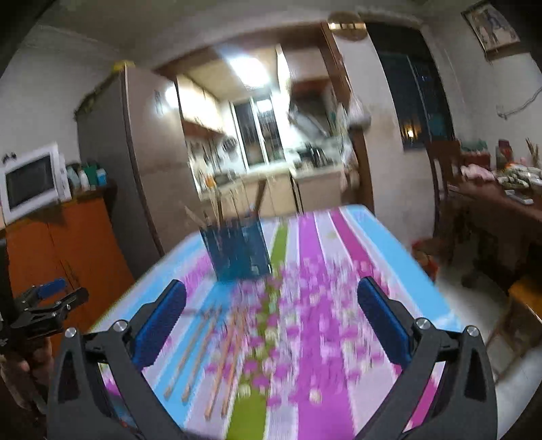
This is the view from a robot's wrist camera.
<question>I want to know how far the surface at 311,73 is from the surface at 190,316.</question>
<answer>~1.97m</answer>
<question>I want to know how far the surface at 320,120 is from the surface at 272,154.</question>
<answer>~1.59m</answer>
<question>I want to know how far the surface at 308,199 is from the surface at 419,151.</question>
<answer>~1.11m</answer>
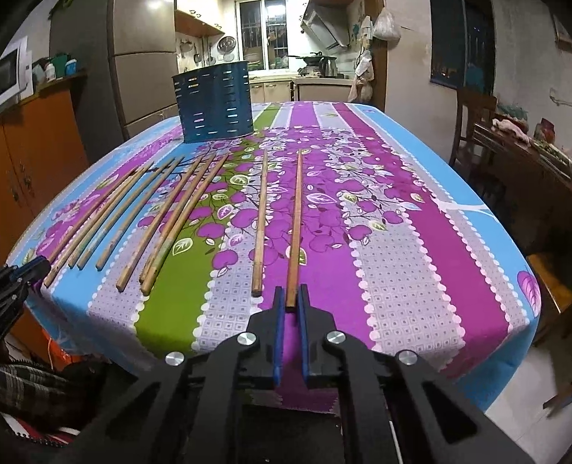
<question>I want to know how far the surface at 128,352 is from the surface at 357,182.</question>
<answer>~0.25m</answer>
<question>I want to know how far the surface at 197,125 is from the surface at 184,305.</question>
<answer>~0.36m</answer>
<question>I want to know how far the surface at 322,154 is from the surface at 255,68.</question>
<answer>~3.61m</answer>
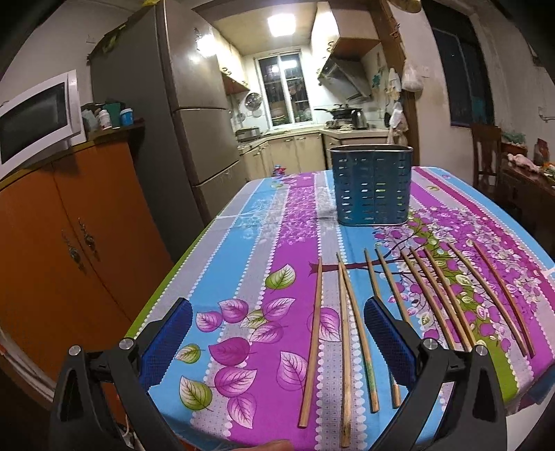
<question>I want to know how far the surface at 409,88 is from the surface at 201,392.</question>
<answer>~1.76m</answer>
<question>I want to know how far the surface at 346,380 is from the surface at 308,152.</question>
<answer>~3.16m</answer>
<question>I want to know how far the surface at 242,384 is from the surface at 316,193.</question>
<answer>~0.50m</answer>
